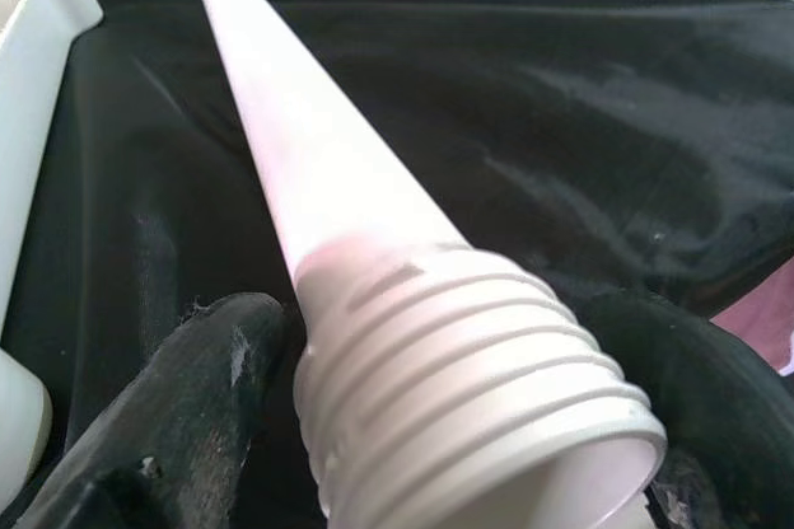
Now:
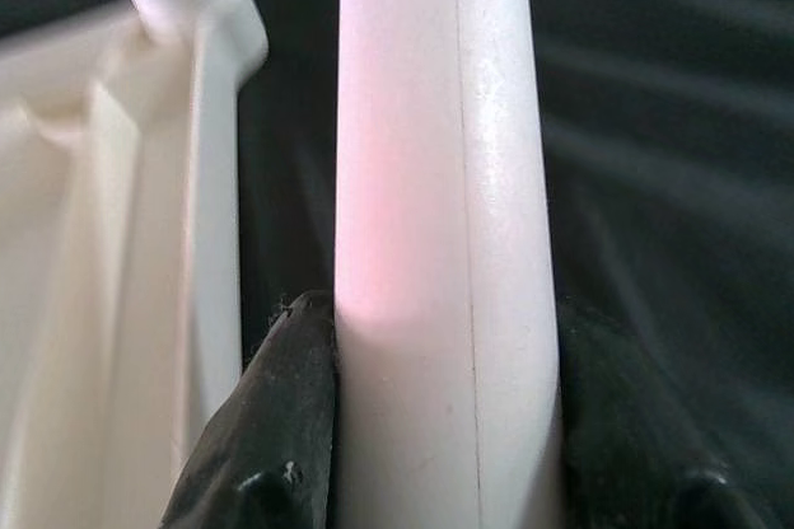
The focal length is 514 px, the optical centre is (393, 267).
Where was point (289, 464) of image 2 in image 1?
on the gripper
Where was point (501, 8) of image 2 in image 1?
out of view
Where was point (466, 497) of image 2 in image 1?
out of view
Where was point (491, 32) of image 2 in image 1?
out of view
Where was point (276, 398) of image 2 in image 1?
on the gripper
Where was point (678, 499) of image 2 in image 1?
on the gripper
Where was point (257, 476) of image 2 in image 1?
on the gripper
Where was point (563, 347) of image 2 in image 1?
on the gripper
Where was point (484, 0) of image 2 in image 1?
out of view
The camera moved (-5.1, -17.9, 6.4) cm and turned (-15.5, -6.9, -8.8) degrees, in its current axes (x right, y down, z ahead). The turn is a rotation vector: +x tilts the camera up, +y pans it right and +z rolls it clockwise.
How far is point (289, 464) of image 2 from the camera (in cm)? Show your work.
Same point in image 1: it moves with the camera, so can't triangulate
Depth ~ 5.8 cm
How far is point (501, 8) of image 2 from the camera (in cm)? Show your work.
Same point in image 1: out of view, so can't triangulate
Depth ~ 8.6 cm
